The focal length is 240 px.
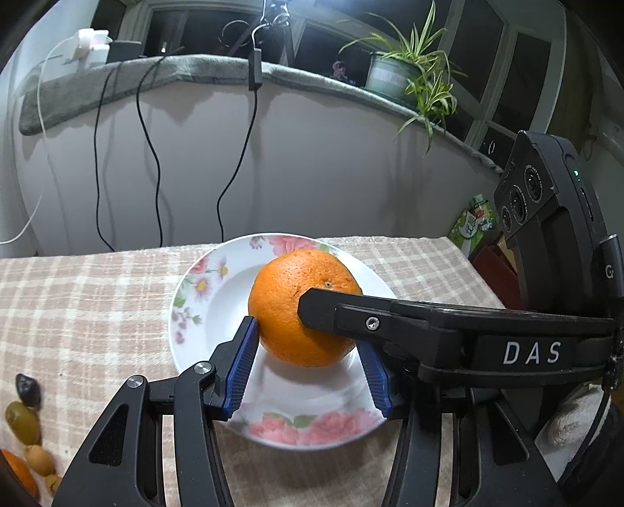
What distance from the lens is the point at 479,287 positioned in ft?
1.039

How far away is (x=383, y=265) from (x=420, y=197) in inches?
15.24

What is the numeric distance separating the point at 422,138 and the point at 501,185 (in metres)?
0.415

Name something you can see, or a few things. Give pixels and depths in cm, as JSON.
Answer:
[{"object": "plate", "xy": [187, 312], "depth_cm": 14.3}]

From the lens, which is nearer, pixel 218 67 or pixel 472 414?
pixel 472 414

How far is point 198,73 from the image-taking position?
22.4cm

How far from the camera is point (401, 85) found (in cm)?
37.6

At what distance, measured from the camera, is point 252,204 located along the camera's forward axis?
16.68 inches

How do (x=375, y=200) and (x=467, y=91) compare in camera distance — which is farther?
(x=467, y=91)

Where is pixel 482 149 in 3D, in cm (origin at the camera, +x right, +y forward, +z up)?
(146.5, 145.5, 92.6)

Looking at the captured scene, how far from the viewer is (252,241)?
20.5 cm

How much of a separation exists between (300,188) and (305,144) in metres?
0.088

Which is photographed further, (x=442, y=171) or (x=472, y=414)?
(x=442, y=171)

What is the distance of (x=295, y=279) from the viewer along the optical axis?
122mm

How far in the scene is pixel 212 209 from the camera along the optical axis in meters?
0.398

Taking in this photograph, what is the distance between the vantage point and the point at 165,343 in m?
0.146

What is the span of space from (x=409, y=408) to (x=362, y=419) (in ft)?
0.236

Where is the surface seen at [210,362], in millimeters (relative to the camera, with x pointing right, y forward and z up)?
(-36, 77, -38)
